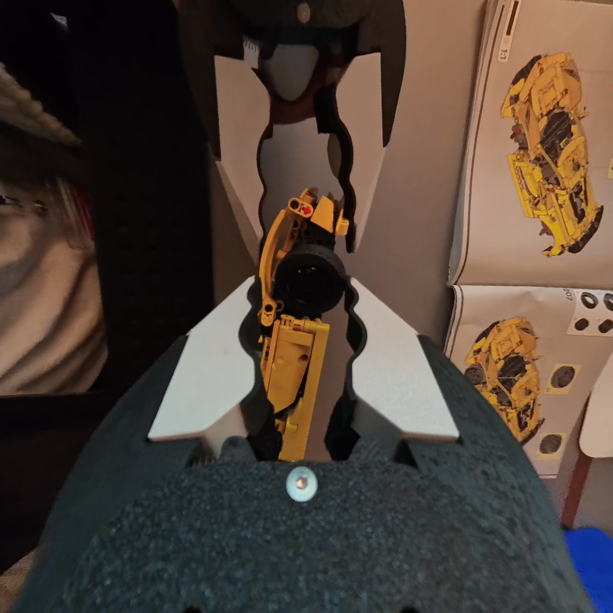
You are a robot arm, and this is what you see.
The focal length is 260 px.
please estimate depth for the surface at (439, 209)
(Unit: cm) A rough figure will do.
27 cm.

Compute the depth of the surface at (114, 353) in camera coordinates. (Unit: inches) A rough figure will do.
10 in.

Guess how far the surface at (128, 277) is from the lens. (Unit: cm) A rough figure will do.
24 cm.

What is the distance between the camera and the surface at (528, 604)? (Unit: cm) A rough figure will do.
4 cm.

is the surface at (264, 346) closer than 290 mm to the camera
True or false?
True.

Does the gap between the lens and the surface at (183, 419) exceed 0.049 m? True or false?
True.

